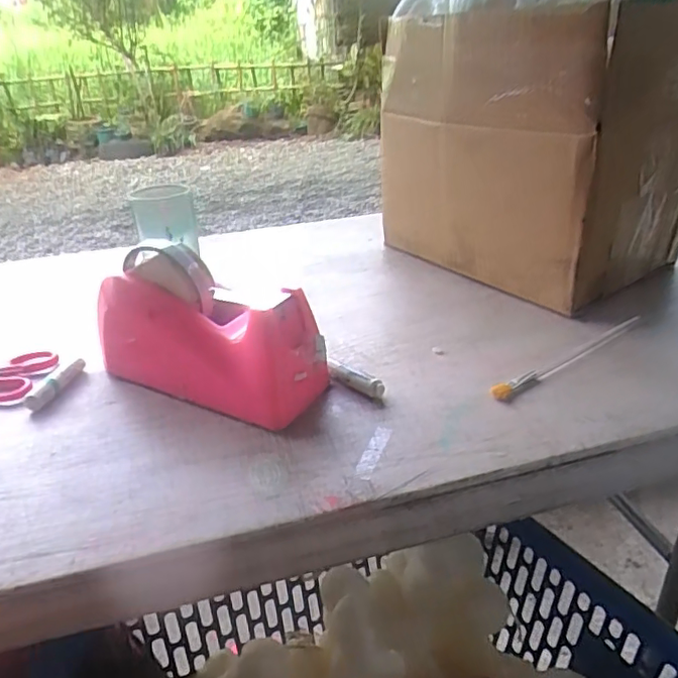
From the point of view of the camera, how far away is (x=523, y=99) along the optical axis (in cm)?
53.2

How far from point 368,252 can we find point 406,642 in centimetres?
45.1

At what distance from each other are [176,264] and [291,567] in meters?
0.233

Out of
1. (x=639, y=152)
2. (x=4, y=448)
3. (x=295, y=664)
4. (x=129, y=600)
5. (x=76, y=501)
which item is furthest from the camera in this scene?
(x=639, y=152)

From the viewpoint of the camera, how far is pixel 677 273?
2.164ft

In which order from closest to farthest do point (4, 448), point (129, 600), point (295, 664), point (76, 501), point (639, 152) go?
point (129, 600)
point (76, 501)
point (4, 448)
point (295, 664)
point (639, 152)

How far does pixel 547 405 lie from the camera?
1.467 feet

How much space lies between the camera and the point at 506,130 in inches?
21.63

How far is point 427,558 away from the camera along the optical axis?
1.860 ft

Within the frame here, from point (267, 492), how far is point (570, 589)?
0.952 feet

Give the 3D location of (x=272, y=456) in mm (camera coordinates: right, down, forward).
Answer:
(-46, 83, 409)

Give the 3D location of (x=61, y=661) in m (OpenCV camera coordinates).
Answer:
(-0.212, 0.246, 0.444)

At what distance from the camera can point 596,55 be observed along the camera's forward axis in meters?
0.475

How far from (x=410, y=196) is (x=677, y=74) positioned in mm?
296

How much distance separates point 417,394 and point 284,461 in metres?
0.125

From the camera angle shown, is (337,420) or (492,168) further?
(492,168)

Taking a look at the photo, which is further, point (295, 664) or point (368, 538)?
point (295, 664)

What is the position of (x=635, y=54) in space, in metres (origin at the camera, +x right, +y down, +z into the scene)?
(0.253, -0.243, 0.498)

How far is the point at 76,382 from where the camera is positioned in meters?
0.490

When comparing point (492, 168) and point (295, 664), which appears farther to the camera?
point (492, 168)

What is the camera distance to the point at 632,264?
609mm

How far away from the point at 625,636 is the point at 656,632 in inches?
0.91

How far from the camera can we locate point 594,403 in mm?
448
